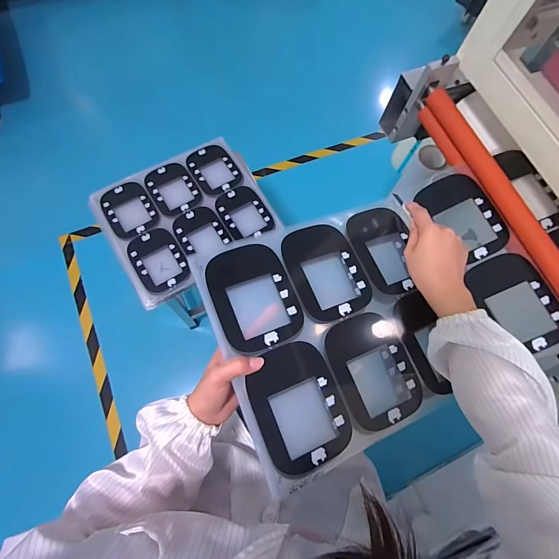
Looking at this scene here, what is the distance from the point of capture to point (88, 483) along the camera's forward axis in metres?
0.362

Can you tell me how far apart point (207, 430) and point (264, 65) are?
2462 mm

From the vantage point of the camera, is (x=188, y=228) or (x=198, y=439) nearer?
(x=198, y=439)

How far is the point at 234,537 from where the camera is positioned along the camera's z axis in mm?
276

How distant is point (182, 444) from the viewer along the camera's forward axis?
1.205ft

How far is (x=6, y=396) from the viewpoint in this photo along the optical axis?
1.357 m

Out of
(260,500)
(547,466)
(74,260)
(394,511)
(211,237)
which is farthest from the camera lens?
(74,260)

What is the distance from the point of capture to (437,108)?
1.615 feet

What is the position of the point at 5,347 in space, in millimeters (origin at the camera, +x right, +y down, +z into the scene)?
(-1133, 283, 1374)

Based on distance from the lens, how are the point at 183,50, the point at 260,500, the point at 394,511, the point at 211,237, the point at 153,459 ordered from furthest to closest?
the point at 183,50 → the point at 394,511 → the point at 211,237 → the point at 260,500 → the point at 153,459

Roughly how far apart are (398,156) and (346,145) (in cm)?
22.0

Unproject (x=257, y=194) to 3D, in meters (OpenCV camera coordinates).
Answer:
(-0.049, -0.189, 0.736)

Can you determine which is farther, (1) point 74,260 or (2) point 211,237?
(1) point 74,260

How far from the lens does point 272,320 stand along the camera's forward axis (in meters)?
0.393

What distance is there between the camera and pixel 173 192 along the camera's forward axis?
2.377 ft

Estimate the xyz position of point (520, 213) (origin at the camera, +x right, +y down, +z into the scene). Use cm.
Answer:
(31.6, -8.7, 43.6)

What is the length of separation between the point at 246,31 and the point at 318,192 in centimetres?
150.8

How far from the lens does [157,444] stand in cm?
35.6

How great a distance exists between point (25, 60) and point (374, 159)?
62.84 inches

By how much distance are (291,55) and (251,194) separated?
2006 mm

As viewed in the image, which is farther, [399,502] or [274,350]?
[399,502]

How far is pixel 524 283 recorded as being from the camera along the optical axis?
17.20 inches

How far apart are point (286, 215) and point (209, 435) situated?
2.788 ft
